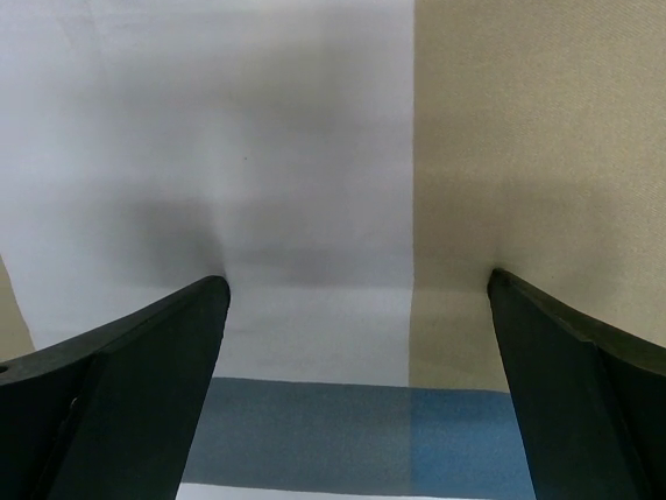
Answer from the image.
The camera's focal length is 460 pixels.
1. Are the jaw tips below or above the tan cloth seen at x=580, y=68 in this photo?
In the photo, the jaw tips are below the tan cloth seen at x=580, y=68.
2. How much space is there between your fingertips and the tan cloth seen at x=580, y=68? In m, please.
0.089 metres, roughly.
